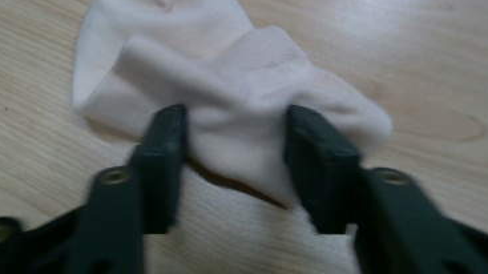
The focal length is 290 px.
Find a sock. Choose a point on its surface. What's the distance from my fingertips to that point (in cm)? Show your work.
Where the fingertips would meet: at (235, 131), depth: about 11.2 cm
Sock: at (237, 77), depth: about 9.7 cm
Ahead = object depth - fingertip depth = 9.7 - 11.2 = -1.5 cm
Right of the fingertips: about 0.0 cm
Down from the fingertips: about -1.9 cm
Total distance = sqrt(ahead^2 + right^2 + down^2) = sqrt((-1.5)^2 + 0.0^2 + (-1.9)^2) = 2.4 cm
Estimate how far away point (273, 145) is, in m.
0.094
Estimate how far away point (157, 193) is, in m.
0.070
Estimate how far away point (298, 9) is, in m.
0.139
